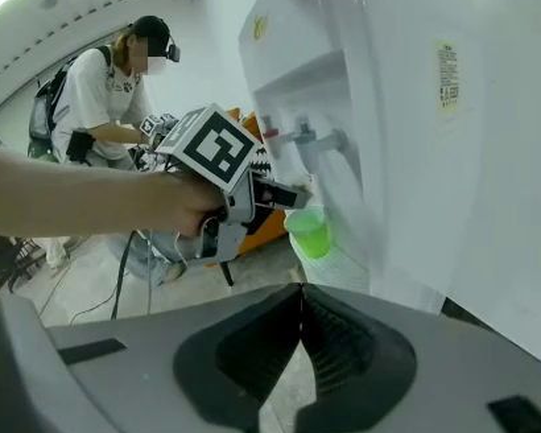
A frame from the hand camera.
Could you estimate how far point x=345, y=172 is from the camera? 22.3 cm, roughly.
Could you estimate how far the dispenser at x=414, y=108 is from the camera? 12.3 cm, roughly.
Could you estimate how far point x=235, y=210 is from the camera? 19.8 cm, roughly.
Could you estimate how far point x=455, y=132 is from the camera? 15.6 cm, roughly.
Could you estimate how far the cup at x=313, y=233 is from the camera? 30.7 cm, roughly.
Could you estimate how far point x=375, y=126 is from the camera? 12.5 cm, roughly.
